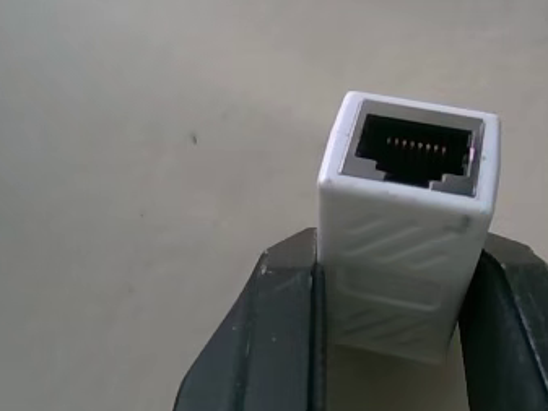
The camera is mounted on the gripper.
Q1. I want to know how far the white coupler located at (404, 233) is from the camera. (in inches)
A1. 3.1 in

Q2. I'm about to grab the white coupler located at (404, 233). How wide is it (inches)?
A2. 0.8 in

